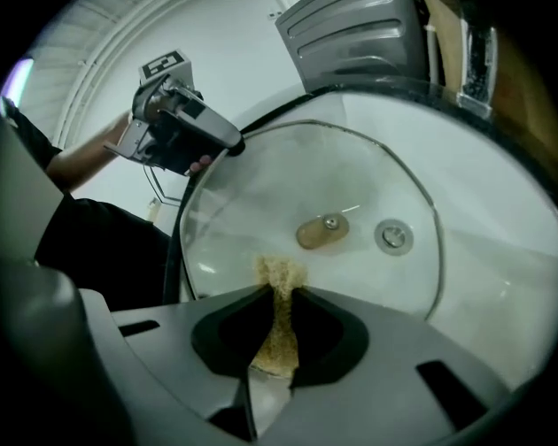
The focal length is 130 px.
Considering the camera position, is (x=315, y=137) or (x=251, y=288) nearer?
(x=251, y=288)

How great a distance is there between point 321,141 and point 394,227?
0.20m

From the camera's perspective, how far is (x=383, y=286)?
135mm

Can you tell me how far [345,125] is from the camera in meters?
0.21

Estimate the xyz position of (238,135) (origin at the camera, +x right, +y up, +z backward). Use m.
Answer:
(-0.046, 0.099, -0.134)

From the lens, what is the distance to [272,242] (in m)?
0.20

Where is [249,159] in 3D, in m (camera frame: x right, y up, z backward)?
(-0.053, 0.112, -0.222)

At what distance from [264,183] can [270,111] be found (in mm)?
127

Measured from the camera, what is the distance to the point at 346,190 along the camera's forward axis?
206mm

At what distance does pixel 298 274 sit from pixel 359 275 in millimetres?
105

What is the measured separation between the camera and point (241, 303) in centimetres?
7.1

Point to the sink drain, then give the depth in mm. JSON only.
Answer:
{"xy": [394, 235], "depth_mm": 159}

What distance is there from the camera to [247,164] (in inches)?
8.83

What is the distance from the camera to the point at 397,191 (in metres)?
0.17

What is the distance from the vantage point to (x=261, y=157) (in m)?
0.23

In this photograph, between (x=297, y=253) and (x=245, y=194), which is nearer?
(x=297, y=253)

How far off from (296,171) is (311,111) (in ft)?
0.38

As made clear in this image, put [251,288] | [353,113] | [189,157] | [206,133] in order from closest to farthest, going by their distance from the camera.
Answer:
[251,288]
[206,133]
[189,157]
[353,113]
